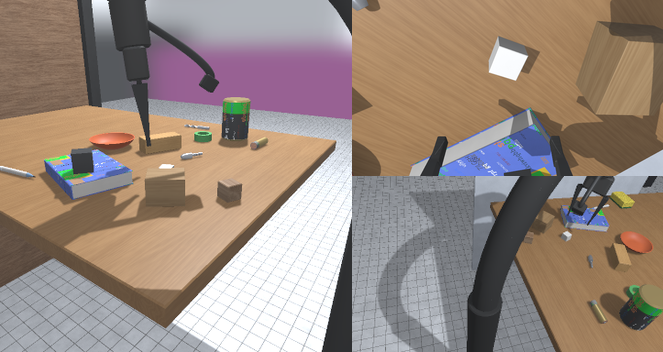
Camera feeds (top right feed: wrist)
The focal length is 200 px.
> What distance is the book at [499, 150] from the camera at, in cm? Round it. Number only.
21
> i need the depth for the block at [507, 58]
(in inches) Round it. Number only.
6
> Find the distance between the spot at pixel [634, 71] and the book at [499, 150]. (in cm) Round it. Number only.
14
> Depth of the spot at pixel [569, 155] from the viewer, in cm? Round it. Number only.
27
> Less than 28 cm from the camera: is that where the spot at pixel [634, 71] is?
yes
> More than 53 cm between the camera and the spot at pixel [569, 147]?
no
